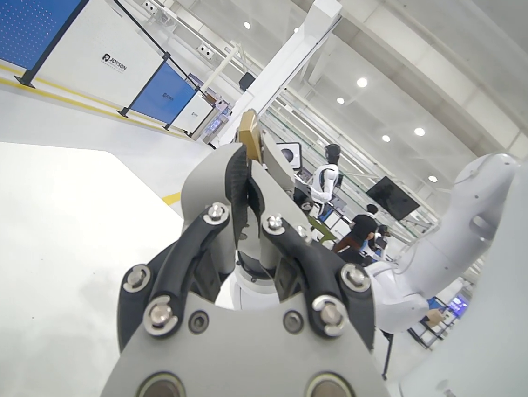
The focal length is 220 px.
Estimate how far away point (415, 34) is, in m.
3.287
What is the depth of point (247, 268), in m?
0.240
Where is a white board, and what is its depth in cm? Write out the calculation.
Position in the image: (100, 57)
Opposite edges: (79, 91), (131, 24)
Size in pixels = sqrt((131 - 79)**2 + (91 - 24)**2) = 85 px
Physical size ~ 95.6 cm
Depth = focal length * physical size / size in pixels = 220 * 95.6 / 85 = 247.4 cm
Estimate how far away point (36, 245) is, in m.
0.293
